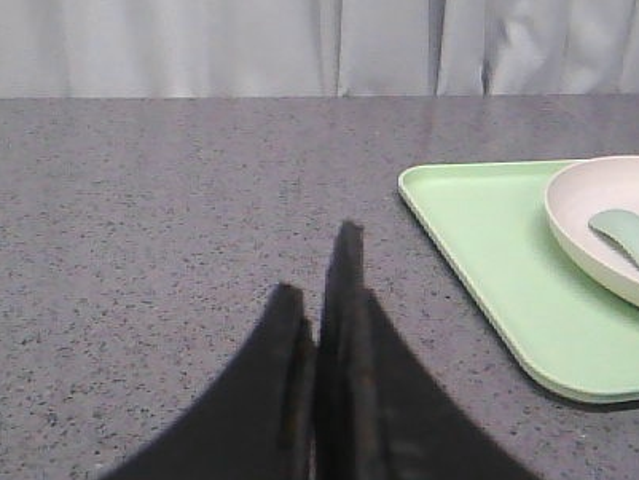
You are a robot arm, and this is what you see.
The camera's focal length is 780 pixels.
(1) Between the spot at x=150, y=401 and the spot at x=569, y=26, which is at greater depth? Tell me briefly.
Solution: Farther: the spot at x=569, y=26
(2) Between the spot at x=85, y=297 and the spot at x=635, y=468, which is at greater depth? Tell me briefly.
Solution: Farther: the spot at x=85, y=297
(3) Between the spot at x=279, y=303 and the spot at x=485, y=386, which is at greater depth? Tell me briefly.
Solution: Farther: the spot at x=485, y=386
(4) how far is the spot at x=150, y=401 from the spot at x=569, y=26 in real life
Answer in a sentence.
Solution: It comes to 636 mm.
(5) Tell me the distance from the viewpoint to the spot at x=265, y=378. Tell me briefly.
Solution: 93 mm or so.
